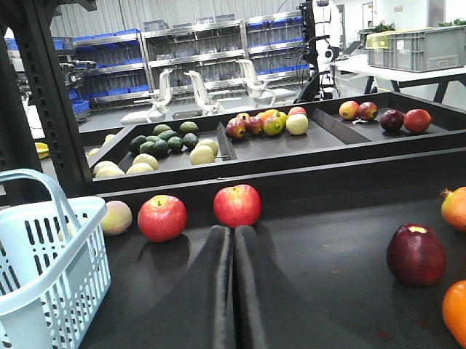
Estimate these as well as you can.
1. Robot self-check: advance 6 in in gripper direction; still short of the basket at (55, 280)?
Yep
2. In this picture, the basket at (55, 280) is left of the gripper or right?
left
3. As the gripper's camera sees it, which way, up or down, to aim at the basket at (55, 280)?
down
